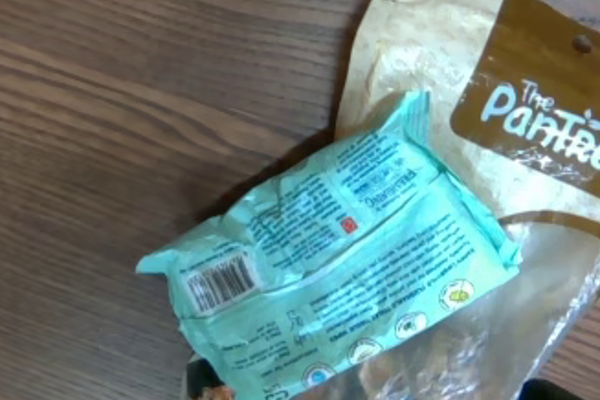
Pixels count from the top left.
[request] Let me know the length of the teal packet @ [356, 248]. Answer in a sentence.
[reply] The estimate for the length of the teal packet @ [356, 248] is 114 mm.
[request] For my lab report, what is the width of the teal packet @ [356, 248]? Answer in a sentence.
[reply] In reality, the teal packet @ [356, 248] is 73 mm wide.
[request] depth of the teal packet @ [356, 248]
Answer in a sentence.
[reply] The camera sees the teal packet @ [356, 248] at a depth of 215 mm.
